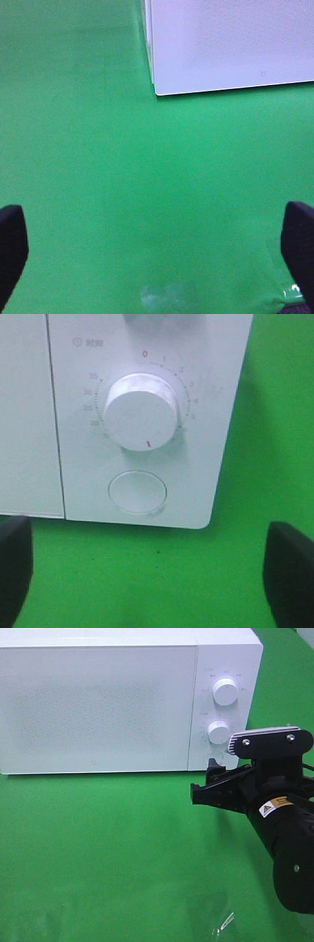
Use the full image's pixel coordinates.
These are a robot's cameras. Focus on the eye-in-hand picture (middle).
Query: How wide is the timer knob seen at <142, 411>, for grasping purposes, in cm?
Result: 3.5cm.
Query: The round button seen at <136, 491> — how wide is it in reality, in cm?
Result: 3.5cm.
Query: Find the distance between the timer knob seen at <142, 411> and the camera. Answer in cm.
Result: 19.3cm.
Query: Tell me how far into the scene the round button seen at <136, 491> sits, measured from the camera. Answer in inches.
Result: 9.6in.
